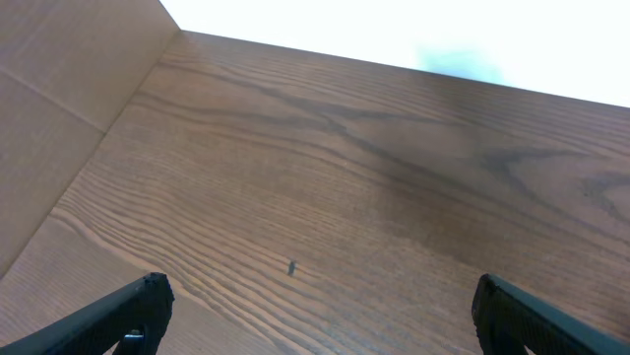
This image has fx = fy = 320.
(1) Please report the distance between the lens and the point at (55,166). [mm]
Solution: ~431mm.
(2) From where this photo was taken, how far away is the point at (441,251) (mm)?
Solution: ~309mm.
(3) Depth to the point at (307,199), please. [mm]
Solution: ~363mm.
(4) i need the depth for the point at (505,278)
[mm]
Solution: ~288mm.
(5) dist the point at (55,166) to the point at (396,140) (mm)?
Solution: ~453mm.
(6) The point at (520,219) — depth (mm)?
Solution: ~305mm.
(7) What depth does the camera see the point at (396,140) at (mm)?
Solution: ~369mm.
